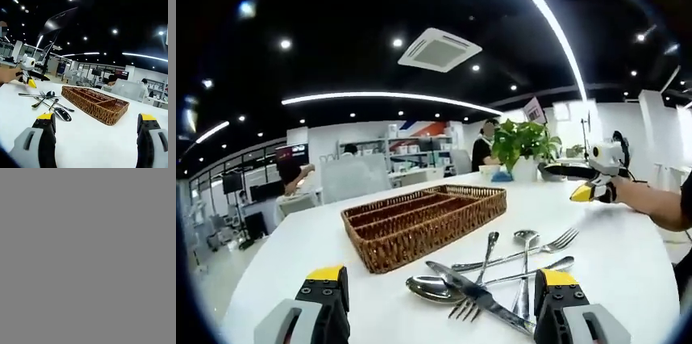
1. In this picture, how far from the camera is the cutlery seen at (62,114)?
Approximately 0.220m.
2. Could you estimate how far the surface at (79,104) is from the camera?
Approximately 0.315m.
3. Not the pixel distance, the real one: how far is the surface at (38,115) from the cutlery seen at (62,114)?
Approximately 0.083m.
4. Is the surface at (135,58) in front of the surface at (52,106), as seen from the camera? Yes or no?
No.
